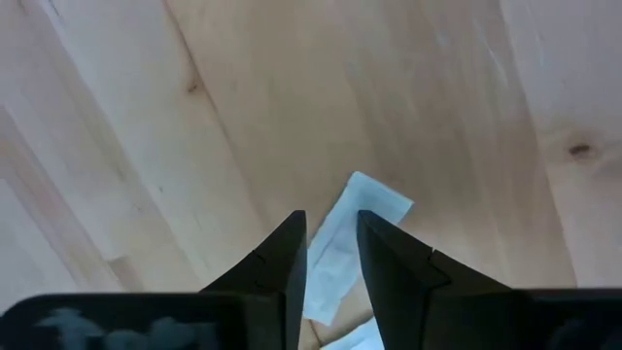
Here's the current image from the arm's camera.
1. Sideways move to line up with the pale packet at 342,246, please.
Right by 1 millimetre
